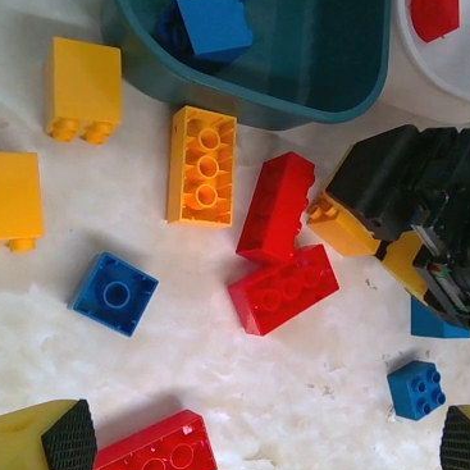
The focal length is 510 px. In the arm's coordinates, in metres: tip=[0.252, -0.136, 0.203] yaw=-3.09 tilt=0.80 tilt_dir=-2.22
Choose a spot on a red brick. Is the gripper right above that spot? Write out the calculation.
Red brick: pixel (151, 468)
Where the gripper would land: (59, 350)
Error right in the image ≈ 0.044 m
Error up in the image ≈ -0.058 m
Image right, in the arm's axes = (cos(yaw), sin(yaw)) = (cos(-3.09), sin(-3.09)) = (-0.999, -0.052)
Image up, in the arm's axes = (-sin(yaw), cos(yaw)) = (0.052, -0.999)
Move = error right × image right + error up × image up = 0.044 × (-0.999, -0.052) + (-0.058) × (0.052, -0.999) = (-0.047, 0.056) m
New position = tip + move = (0.252, -0.136) + (-0.047, 0.056) = (0.205, -0.080) m
Distance to move = √((-0.047)² + 0.056²) = 0.073 m
Lined up (within 0.02 m)? 0.073 ≥ 0.02, so no
